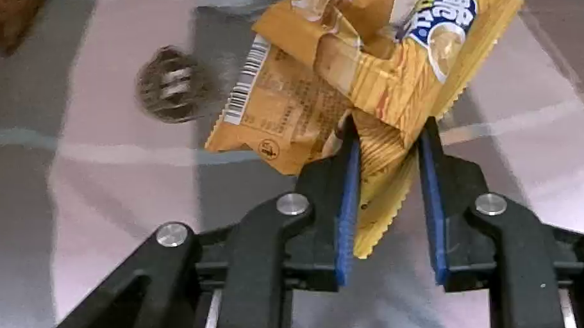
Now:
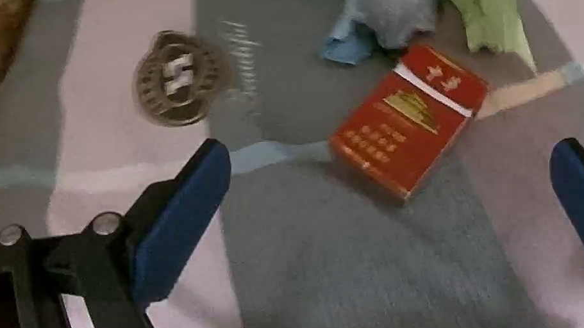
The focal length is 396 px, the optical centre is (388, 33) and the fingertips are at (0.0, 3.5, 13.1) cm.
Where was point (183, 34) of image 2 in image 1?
[181, 52]
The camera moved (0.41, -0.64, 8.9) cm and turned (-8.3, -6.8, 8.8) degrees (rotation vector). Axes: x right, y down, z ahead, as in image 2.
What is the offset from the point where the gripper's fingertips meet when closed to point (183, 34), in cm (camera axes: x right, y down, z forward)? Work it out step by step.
Match in image 1: (181, 52)
Lens distortion: large, but it has little effect on this depth
Without the rotation = (181, 52) rotated by (8.3, 6.8, -8.8) degrees = (238, 22)
Disparity in x = 238 - 183 = 55 px
Pixels from centre = 238 - 388 = -150 px
Depth = (focal length * move right - pixels from centre * move ahead) / disparity = (396 * 0.41 - (-150) * 8.9) / 55 = (162.36 - (-1335)) / 55 = 1497.36 / 55 = 27.2 cm
Right of the camera: about -15.6 cm
Down from the camera: about 0.1 cm
From the fingertips = (right, down, depth) - fingertips = (-15.6, 0.1, 27.2) - (0.0, 3.5, 13.1) = (-15.6, -3.4, 14.1) cm
Would the fingertips close on that exact spot? no
